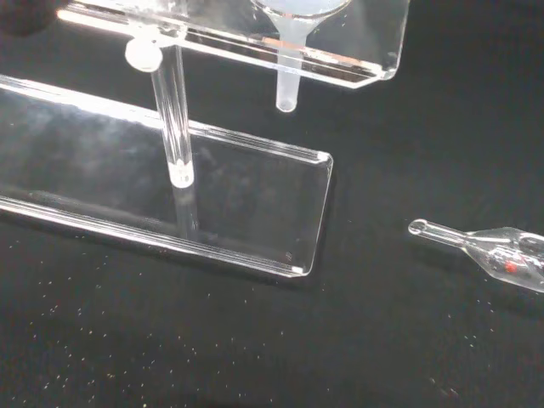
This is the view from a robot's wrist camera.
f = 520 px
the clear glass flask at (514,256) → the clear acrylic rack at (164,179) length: 239 mm
